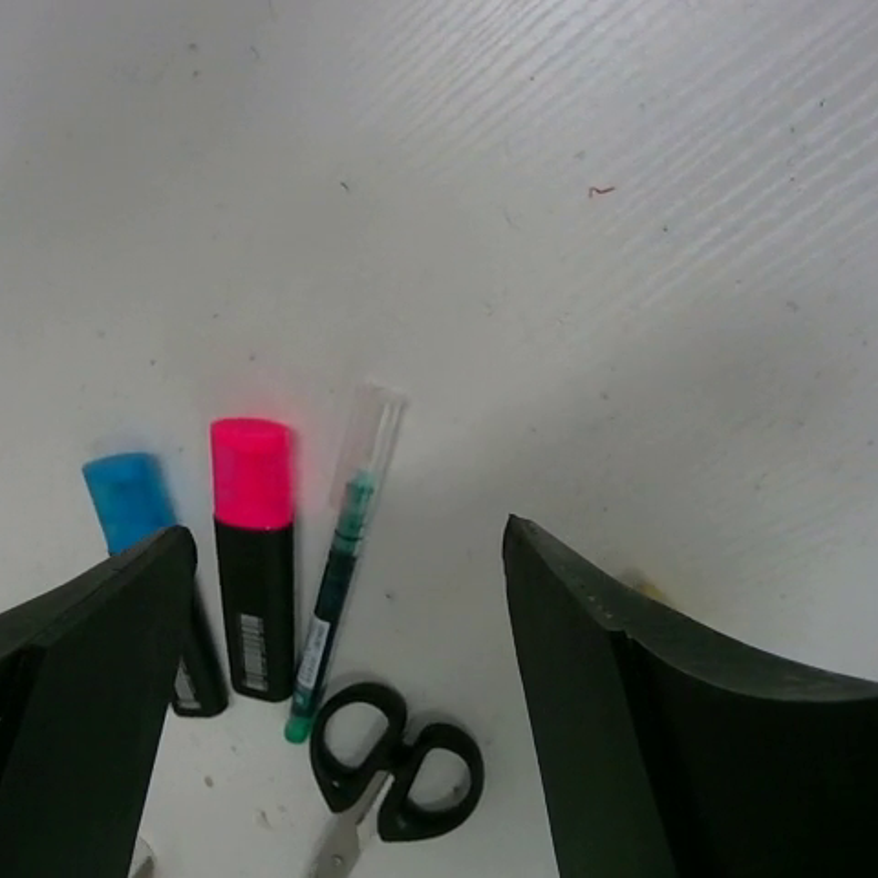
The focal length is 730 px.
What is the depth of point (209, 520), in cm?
25.6
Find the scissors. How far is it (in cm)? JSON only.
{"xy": [352, 787], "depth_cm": 26.9}
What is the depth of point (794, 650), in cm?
21.0
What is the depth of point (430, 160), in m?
0.197
